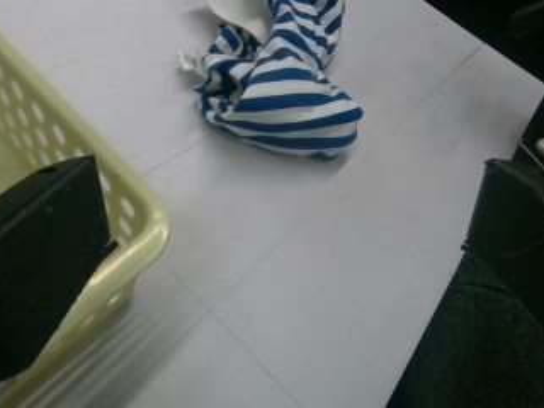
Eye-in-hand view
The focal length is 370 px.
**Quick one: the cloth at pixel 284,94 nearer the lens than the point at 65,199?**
No

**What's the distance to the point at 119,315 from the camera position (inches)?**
7.4in

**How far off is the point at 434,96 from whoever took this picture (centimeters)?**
41.3cm

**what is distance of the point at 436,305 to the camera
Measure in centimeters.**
26.0cm

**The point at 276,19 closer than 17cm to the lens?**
No

